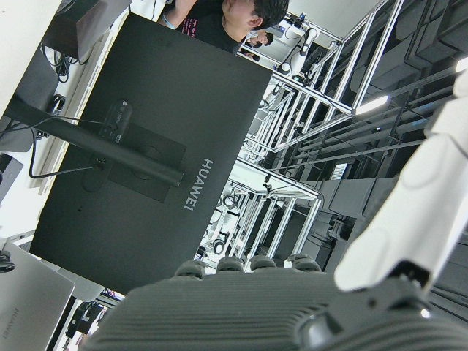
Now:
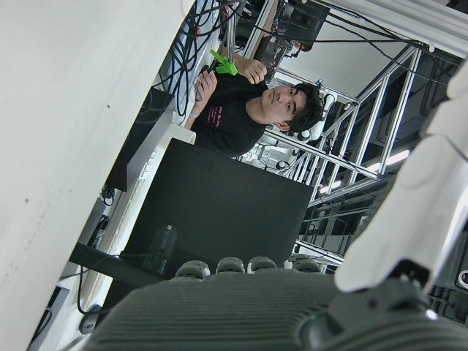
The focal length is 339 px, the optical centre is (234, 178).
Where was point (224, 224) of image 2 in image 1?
[180, 102]
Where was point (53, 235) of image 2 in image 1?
out of view
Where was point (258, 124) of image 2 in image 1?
[234, 42]
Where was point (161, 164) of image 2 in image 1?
[118, 39]
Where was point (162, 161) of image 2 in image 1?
[119, 35]
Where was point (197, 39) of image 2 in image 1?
out of view
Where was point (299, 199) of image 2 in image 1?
[257, 82]
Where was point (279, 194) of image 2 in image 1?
[238, 75]
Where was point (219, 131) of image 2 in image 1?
hidden
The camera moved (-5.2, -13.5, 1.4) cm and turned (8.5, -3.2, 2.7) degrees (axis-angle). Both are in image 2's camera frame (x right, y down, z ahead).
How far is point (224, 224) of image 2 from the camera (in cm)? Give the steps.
Same point in image 1: (180, 102)
Lens distortion: small
With the camera's turn undone = (180, 102) rotated by (-8.5, 3.2, -2.7) degrees = (198, 156)
Parallax in y = 156 - 224 = -68 px
Pixels from centre = 156 - 178 = -22 px
Depth = (focal length * move down - pixels from centre * move ahead) / parallax = (339 * (-13.5) - (-22) * 1.4) / (-68) = (-4576.5 - (-30.8)) / (-68) = -4545.7 / (-68) = 66.8 cm
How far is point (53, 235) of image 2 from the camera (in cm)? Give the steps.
Same point in image 1: out of view, so can't triangulate
Estimated depth ≈ 41.3 cm
